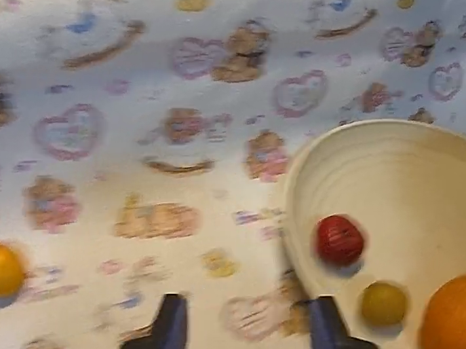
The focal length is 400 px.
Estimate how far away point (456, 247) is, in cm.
21.9
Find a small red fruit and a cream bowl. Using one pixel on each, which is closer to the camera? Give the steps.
Small red fruit: at (338, 238), depth ~ 19.4 cm
Cream bowl: at (404, 152), depth ~ 26.3 cm
Depths: 19.4 < 26.3
Closer: small red fruit
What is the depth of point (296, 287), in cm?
20.2
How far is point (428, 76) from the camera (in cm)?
26.5
